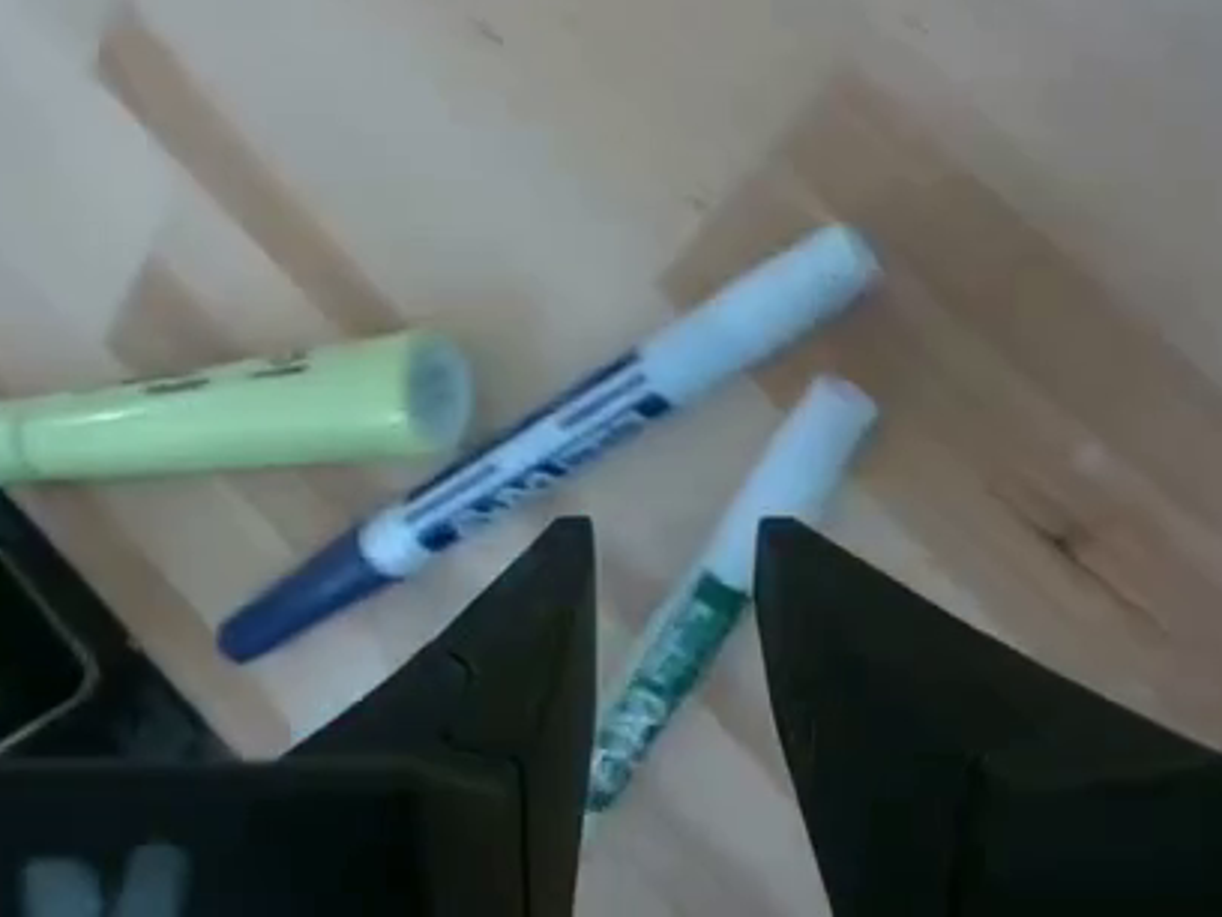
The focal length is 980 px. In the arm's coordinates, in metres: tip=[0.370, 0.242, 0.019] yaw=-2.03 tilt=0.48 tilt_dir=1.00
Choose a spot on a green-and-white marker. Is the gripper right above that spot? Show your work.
Green-and-white marker: pixel (789, 486)
Going straight down, the gripper lands at: (749, 466)
Gap right in the picture ~ 0.006 m
Gap up in the picture ~ 0.000 m
Picture right, in the arm's axes = (cos(yaw), sin(yaw)) = (cos(-2.03), sin(-2.03)) = (-0.443, -0.896)
Picture up, in the arm's axes = (-sin(yaw), cos(yaw)) = (0.896, -0.443)
Move = gap right * picture right + gap up * picture up = 0.006 * (-0.443, -0.896) + 0.000 * (0.896, -0.443) = (-0.003, -0.005) m
Target = tip + move = (0.370, 0.242) + (-0.003, -0.005) = (0.367, 0.237) m
Distance to move = sqrt((-0.003)**2 + (-0.005)**2) = 0.006 m
Lined up (within 0.02 m)? 0.006 < 0.02, so yes
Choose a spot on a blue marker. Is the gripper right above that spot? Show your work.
Blue marker: pixel (768, 307)
Going straight down, the gripper lands at: (749, 466)
Gap right in the picture ~ 0.004 m
Gap up in the picture ~ 0.025 m
Picture right, in the arm's axes = (cos(yaw), sin(yaw)) = (cos(-2.03), sin(-2.03)) = (-0.443, -0.896)
Picture up, in the arm's axes = (-sin(yaw), cos(yaw)) = (0.896, -0.443)
Move = gap right * picture right + gap up * picture up = 0.004 * (-0.443, -0.896) + 0.025 * (0.896, -0.443) = (0.021, -0.015) m
Target = tip + move = (0.370, 0.242) + (0.021, -0.015) = (0.391, 0.227) m
Distance to move = sqrt(0.021**2 + (-0.015)**2) = 0.026 m
Lined up (within 0.02 m)? 0.026 >= 0.02, so no
